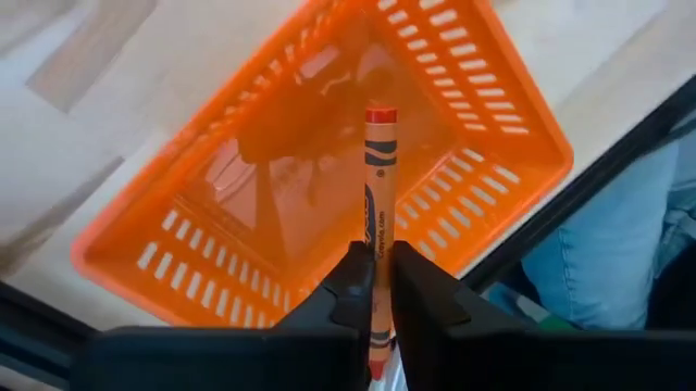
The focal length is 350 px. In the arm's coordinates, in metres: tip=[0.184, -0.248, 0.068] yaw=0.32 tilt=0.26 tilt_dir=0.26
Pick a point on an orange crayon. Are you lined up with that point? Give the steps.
Orange crayon: at (377, 185)
Going straight down, the gripper lands at: (329, 181)
Error right in the picture ≈ -0.005 m, ignoring height (the point only appears right of the landing spot because of the viewpoint)
Error up in the picture ≈ 0.027 m
Picture right, in the arm's axes = (cos(yaw), sin(yaw)) = (cos(0.32), sin(0.32)) = (0.949, 0.315)
Picture up, in the arm's axes = (-sin(yaw), cos(yaw)) = (-0.315, 0.949)
Move = error right × picture right + error up × picture up = -0.005 × (0.949, 0.315) + 0.027 × (-0.315, 0.949) = (-0.013, 0.024) m
New position = tip + move = (0.184, -0.248) + (-0.013, 0.024) = (0.171, -0.224) m
Length of the move = √((-0.013)² + 0.024²) = 0.027 m
Lined up (within 0.02 m)? 0.027 ≥ 0.02, so no
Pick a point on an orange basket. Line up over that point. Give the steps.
Orange basket: at (479, 65)
Going straight down, the gripper lands at: (329, 181)
Error right in the picture ≈ 0.049 m
Error up in the picture ≈ 0.056 m
Picture right, in the arm's axes = (cos(yaw), sin(yaw)) = (cos(0.32), sin(0.32)) = (0.949, 0.315)
Picture up, in the arm's axes = (-sin(yaw), cos(yaw)) = (-0.315, 0.949)
Move = error right × picture right + error up × picture up = 0.049 × (0.949, 0.315) + 0.056 × (-0.315, 0.949) = (0.029, 0.069) m
New position = tip + move = (0.184, -0.248) + (0.029, 0.069) = (0.213, -0.179) m
Length of the move = √(0.029² + 0.069²) = 0.075 m
Lined up before moving (within 0.02 m)? 0.075 ≥ 0.02, so no
